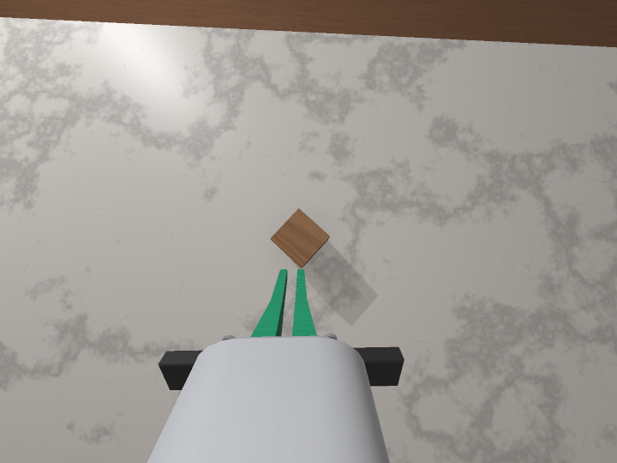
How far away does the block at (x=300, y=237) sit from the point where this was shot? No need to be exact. 0.24 meters
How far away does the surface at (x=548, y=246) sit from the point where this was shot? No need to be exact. 0.27 meters
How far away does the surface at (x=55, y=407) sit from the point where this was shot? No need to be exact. 0.27 meters
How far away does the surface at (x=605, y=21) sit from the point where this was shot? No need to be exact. 1.02 meters
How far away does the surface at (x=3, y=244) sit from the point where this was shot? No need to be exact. 0.30 meters
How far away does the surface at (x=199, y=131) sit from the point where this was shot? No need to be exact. 0.31 meters
